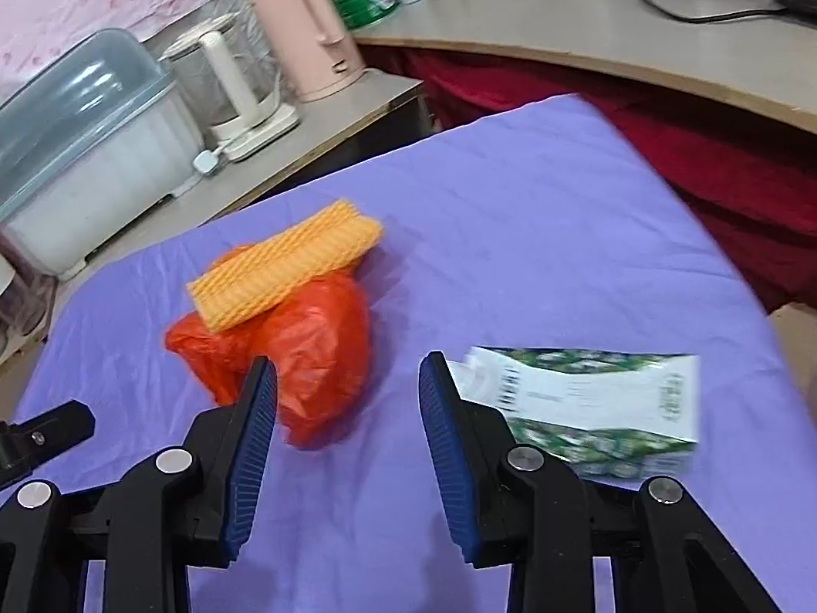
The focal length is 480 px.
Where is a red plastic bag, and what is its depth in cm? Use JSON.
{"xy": [315, 337], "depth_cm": 26.2}
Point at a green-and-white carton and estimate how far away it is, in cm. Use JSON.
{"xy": [612, 414], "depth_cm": 17.6}
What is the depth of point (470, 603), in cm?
16.7
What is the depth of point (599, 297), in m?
0.26
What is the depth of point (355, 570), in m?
0.20
